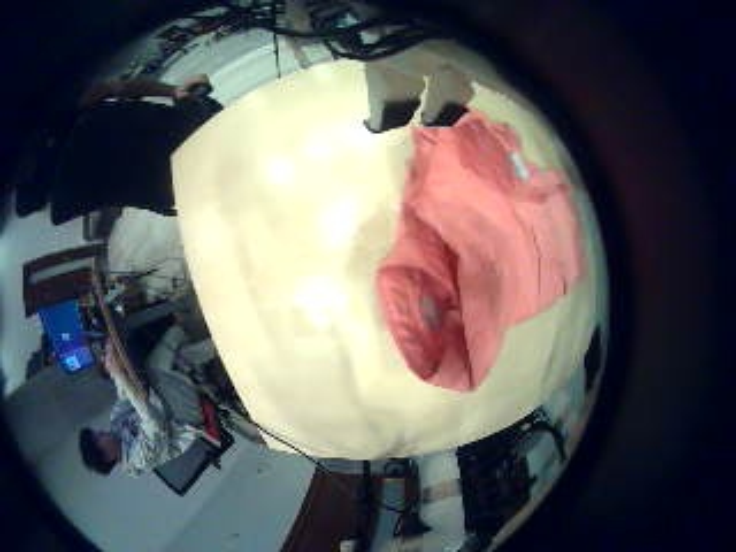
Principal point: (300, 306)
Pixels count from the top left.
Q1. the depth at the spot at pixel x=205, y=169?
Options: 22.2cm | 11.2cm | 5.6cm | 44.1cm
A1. 22.2cm

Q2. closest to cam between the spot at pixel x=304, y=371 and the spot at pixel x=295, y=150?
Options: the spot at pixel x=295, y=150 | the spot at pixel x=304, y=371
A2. the spot at pixel x=295, y=150

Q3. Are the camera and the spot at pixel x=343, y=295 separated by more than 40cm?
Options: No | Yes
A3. No

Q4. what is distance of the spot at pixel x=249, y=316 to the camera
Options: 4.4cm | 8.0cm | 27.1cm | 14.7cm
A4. 27.1cm

